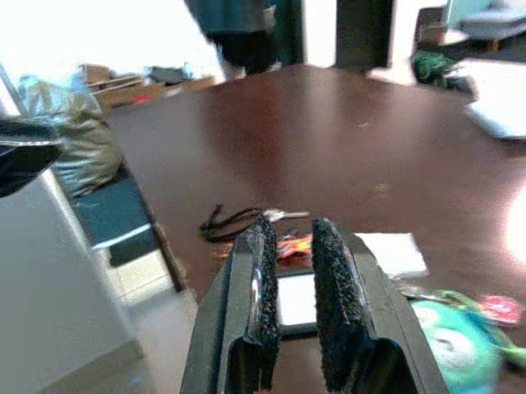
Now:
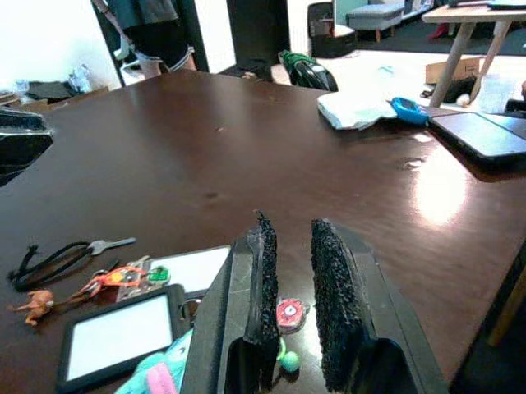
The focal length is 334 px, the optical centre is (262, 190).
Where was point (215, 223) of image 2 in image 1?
[385, 210]
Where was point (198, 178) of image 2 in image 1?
[353, 167]
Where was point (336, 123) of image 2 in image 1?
[498, 132]
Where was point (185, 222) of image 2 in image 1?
[352, 205]
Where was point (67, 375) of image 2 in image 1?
hidden
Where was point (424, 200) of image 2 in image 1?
out of view
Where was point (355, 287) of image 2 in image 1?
on the gripper
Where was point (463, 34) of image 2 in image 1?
out of view
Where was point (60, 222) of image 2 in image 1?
[229, 188]
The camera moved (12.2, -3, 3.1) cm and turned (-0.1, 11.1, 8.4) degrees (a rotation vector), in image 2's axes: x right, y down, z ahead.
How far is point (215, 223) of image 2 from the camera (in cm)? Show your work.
In image 1: (385, 210)
Lens distortion: small
With the camera's turn undone = (385, 210) rotated by (0.1, -11.1, -8.4) degrees = (317, 196)
Disparity in x = 317 - 215 = 102 px
Pixels from centre = 317 - 262 = 55 px
Depth = (focal length × move right - pixels from centre × move ahead) / disparity = (334 × 12.2 - 55 × 3.1) / 102 = (4074.8 - 170.5) / 102 = 3904.3 / 102 = 38.3 cm
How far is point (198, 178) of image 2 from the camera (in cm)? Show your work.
In image 1: (353, 167)
Lens distortion: small
With the camera's turn undone = (353, 167) rotated by (0.1, -11.1, -8.4) degrees = (282, 159)
Disparity in x = 282 - 198 = 84 px
Pixels from centre = 282 - 262 = 20 px
Depth = (focal length × move right - pixels from centre × move ahead) / disparity = (334 × 12.2 - 20 × 3.1) / 84 = (4074.8 - 62) / 84 = 4012.8 / 84 = 47.8 cm
